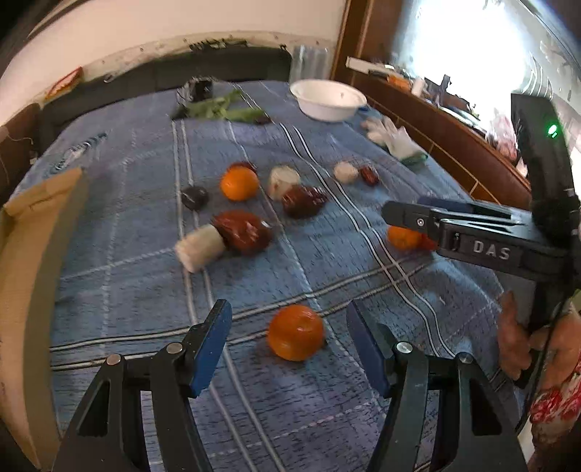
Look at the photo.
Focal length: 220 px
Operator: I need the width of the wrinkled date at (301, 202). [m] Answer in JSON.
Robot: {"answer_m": 0.029}
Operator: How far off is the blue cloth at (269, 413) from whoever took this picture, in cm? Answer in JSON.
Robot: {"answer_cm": 9.9}
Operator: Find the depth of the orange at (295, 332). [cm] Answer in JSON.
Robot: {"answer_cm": 11.1}
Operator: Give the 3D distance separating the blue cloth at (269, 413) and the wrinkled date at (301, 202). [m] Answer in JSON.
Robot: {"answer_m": 0.162}
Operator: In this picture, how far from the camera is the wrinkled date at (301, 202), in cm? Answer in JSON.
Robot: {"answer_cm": 19.1}
